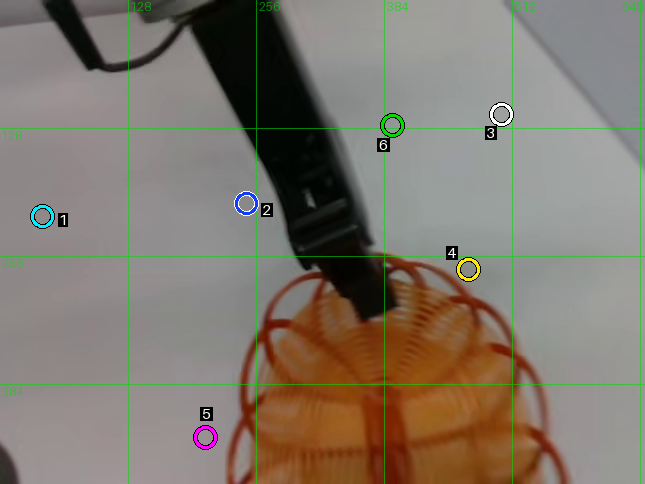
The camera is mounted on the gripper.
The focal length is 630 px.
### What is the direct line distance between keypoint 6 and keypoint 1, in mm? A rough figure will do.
282 millimetres

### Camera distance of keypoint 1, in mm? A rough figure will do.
429 millimetres

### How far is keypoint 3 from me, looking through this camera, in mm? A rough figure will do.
533 millimetres

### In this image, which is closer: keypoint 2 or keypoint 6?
keypoint 2

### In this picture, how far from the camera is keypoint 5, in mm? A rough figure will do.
375 millimetres

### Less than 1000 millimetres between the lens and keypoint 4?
yes

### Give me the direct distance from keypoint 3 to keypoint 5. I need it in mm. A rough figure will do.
351 millimetres

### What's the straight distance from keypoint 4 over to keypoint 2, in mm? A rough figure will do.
168 millimetres

